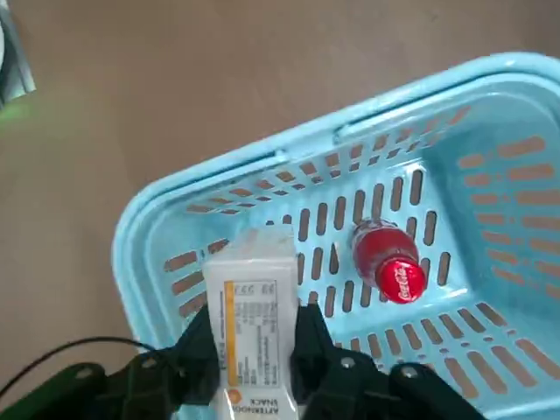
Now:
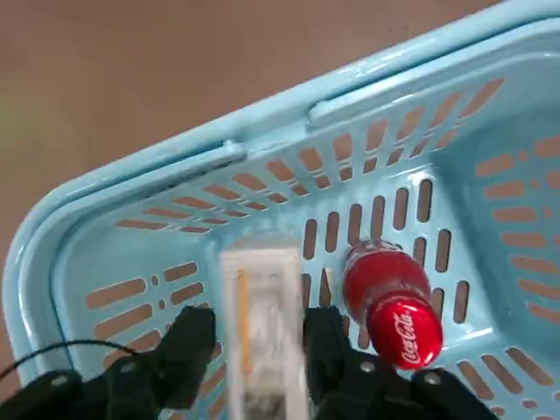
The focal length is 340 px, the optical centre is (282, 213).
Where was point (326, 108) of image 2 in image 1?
[349, 131]
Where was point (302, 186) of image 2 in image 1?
[319, 177]
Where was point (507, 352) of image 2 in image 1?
[477, 305]
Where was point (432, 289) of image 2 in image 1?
[421, 258]
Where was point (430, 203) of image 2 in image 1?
[421, 189]
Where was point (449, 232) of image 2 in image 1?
[435, 213]
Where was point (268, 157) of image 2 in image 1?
[304, 161]
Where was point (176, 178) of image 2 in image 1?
[239, 177]
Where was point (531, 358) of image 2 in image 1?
[494, 308]
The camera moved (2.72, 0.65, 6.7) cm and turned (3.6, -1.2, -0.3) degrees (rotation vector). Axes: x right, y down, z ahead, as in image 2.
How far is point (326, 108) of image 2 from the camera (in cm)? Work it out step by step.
Same point in image 1: (349, 131)
Lens distortion: small
With the camera's turn undone = (349, 131) rotated by (-3.6, 1.2, 0.3) degrees = (356, 153)
Shift in y = 153 - 108 = 45 px
Pixels from centre = 153 - 213 = -60 px
Depth = (focal length × move down - pixels from centre × move ahead) / shift = (340 × 0.65 - (-60) × 6.7) / 45 = (221 - (-402)) / 45 = 623 / 45 = 13.8 cm
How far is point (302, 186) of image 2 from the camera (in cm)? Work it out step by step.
Same point in image 1: (319, 177)
Lens distortion: small
With the camera's turn undone = (319, 177) rotated by (-3.6, 1.2, 0.3) degrees = (326, 199)
Shift in x = 326 - 302 = 24 px
Pixels from centre = 326 - 282 = 44 px
Depth = (focal length × move right - pixels from centre × move ahead) / shift = (340 × 2.72 - 44 × 6.7) / 24 = (924.8 - 294.8) / 24 = 630 / 24 = 26.2 cm
